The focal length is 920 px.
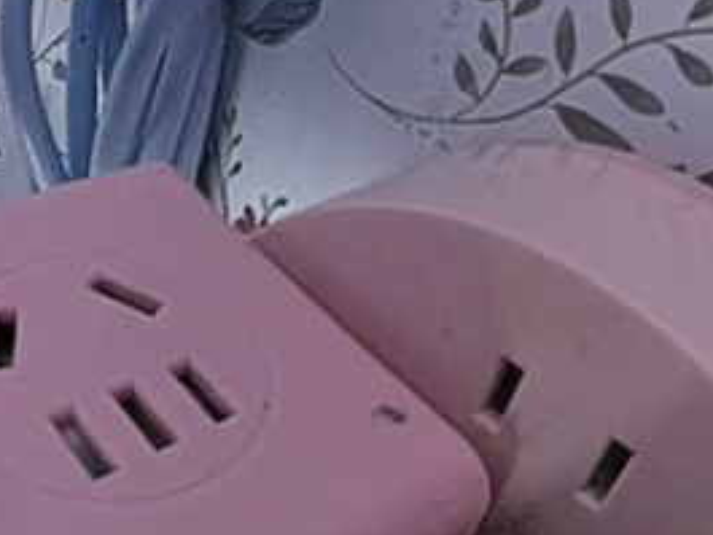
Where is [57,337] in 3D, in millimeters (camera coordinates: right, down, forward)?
(-28, 7, 84)

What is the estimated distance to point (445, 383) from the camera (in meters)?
0.090

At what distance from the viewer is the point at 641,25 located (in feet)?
0.357

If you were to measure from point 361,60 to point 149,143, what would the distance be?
50 millimetres

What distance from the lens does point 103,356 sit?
0.274ft

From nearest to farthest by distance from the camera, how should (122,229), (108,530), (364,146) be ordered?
(108,530) → (122,229) → (364,146)

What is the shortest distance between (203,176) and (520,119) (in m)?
0.090

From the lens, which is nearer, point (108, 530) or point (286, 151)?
point (108, 530)

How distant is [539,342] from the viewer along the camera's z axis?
0.267 feet

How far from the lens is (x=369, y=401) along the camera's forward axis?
87 mm

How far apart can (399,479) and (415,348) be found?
0.015 meters

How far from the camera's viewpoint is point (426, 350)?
0.090 meters

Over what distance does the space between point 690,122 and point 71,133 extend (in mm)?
137

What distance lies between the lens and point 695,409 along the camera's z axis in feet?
0.236

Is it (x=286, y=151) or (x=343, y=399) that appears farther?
(x=286, y=151)

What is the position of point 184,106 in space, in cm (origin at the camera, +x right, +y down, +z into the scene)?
(-3.4, -3.1, 17.4)

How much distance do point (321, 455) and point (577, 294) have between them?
2.7cm

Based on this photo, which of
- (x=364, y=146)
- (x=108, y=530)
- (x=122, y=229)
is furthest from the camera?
(x=364, y=146)

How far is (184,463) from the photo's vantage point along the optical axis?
0.077m

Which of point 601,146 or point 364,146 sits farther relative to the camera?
point 364,146

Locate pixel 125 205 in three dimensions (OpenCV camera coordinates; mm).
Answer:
(-26, -7, 100)

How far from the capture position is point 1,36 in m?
0.176
